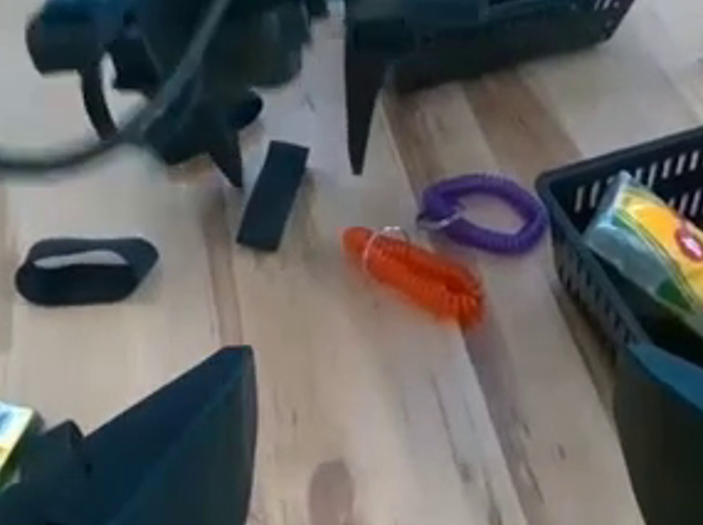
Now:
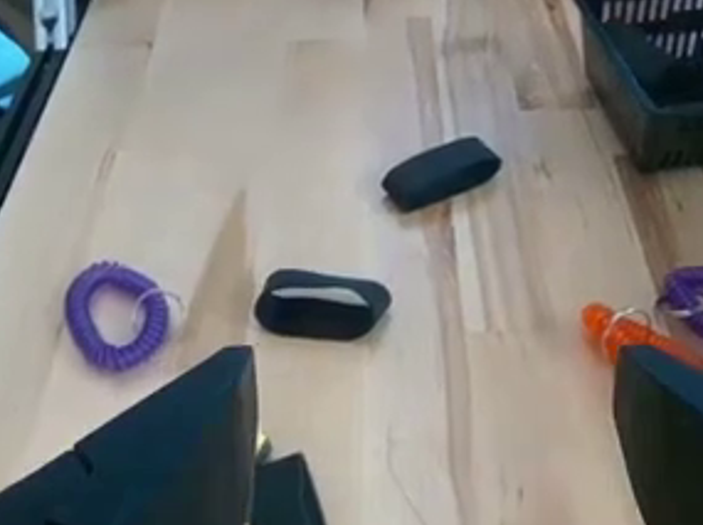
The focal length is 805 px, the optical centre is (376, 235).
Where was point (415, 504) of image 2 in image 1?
hidden
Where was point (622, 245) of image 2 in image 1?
[385, 167]
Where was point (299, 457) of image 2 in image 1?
[69, 424]
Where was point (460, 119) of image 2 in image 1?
hidden
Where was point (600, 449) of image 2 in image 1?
[368, 365]
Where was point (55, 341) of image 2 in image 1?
out of view
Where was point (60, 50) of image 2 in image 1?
out of view
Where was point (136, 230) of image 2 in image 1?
out of view
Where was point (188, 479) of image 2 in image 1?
on the gripper
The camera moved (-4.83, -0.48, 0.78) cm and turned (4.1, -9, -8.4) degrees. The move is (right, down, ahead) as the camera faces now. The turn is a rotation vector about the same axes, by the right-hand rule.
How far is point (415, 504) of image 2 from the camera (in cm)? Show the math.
Match in image 1: hidden, so can't triangulate
Estimated depth ~ 29.4 cm
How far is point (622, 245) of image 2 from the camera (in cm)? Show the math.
Match in image 1: (385, 167)
Lens distortion: small
Without the rotation = (385, 167) rotated by (-4.1, 9, 8.4) degrees = (518, 236)
Parallax in x = 518 - 622 = -104 px
Pixels from centre = 518 - 376 = 142 px
Depth = (focal length * move right - pixels from centre * move ahead) / parallax = (805 * (-4.83) - 142 * 0.78) / (-104) = (-3888.15 - 110.76) / (-104) = -3998.91 / (-104) = 38.5 cm
